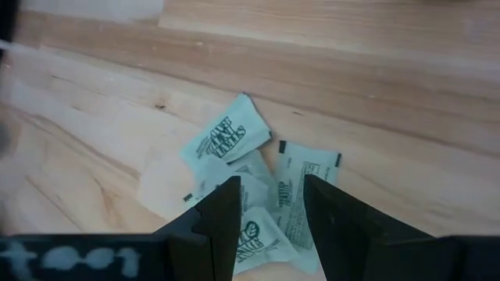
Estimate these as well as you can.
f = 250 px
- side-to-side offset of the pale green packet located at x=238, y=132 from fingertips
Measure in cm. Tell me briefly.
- 1.8 centimeters to the left, more or less.
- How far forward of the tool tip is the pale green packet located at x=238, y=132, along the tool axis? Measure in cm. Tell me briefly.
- Approx. 4.7 centimeters.
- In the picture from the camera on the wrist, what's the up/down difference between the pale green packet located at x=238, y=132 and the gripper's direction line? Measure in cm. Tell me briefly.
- Around 1.0 centimeters up, I think.
